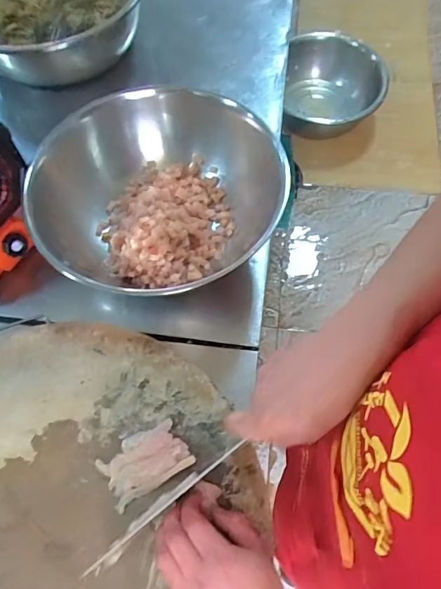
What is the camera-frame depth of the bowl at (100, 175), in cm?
62.2
